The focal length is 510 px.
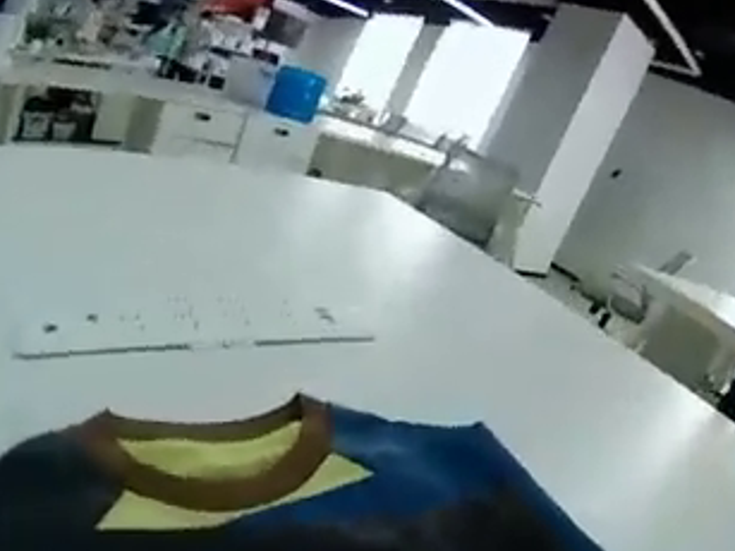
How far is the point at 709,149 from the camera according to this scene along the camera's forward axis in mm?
4041

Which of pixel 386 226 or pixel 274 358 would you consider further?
pixel 386 226

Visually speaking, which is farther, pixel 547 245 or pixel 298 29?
pixel 298 29

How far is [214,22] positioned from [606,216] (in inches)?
200.68

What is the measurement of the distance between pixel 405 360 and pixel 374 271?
20.7 cm

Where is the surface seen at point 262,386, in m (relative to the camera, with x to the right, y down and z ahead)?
(-0.070, 0.068, 0.318)

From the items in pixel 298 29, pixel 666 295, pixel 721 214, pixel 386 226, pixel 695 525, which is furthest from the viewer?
pixel 298 29

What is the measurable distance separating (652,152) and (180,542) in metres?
5.36

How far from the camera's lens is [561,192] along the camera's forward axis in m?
4.34

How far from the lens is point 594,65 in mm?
3838

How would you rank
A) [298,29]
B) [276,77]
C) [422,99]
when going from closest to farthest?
[276,77]
[298,29]
[422,99]

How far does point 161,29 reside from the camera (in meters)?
5.16

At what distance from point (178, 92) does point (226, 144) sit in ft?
1.82

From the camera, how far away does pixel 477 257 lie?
87.9cm

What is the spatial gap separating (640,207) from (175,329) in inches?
200.08

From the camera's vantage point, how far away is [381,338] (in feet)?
1.44

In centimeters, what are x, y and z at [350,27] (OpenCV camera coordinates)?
(-48.3, -374.3, 703.8)

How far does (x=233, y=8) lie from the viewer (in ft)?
19.42

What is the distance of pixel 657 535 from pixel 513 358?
247mm

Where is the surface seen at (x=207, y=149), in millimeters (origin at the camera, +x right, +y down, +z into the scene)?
(-756, -587, 2200)

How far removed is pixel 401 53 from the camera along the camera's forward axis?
6.50m

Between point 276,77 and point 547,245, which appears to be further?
point 547,245

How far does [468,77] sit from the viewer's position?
5.70 metres
